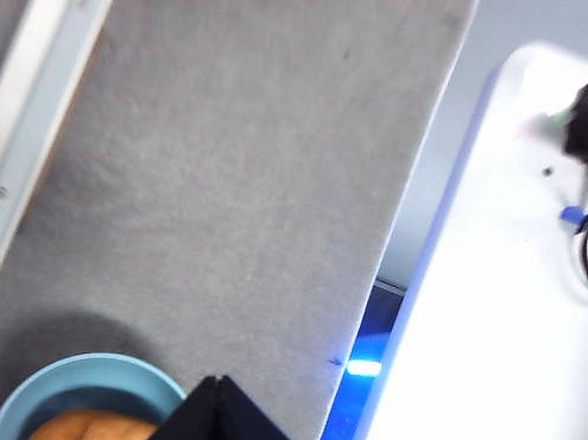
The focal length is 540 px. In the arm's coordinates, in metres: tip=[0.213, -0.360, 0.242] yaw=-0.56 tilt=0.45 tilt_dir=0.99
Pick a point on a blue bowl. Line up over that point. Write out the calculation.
Blue bowl: pixel (114, 382)
Spot straight below the gripper: (215, 362)
Error right in the image ~ -0.062 m
Error up in the image ~ -0.010 m
Image right, in the arm's axes = (cos(yaw), sin(yaw)) = (cos(-0.56), sin(-0.56)) = (0.847, -0.531)
Image up, in the arm's axes = (-sin(yaw), cos(yaw)) = (0.531, 0.847)
Move = error right * image right + error up * image up = -0.062 * (0.847, -0.531) + (-0.010) * (0.531, 0.847) = (-0.058, 0.024) m
New position = tip + move = (0.213, -0.360) + (-0.058, 0.024) = (0.155, -0.336) m
Distance to move = sqrt((-0.058)**2 + 0.024**2) = 0.063 m
Lined up to begin with (within 0.02 m)? 0.063 >= 0.02, so no
